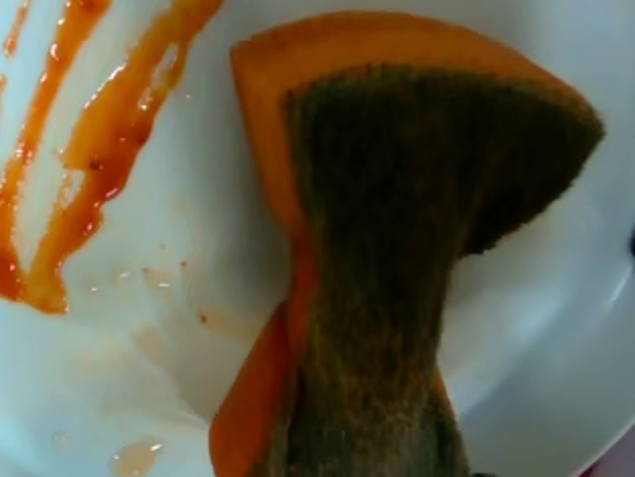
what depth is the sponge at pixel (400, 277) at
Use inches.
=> 4.3 in
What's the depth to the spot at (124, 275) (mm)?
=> 127 mm
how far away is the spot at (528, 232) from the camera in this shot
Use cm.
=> 15.7 cm
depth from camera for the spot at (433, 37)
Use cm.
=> 11.4 cm
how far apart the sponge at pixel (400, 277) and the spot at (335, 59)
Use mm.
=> 35 mm
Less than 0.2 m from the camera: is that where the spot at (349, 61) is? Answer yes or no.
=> yes
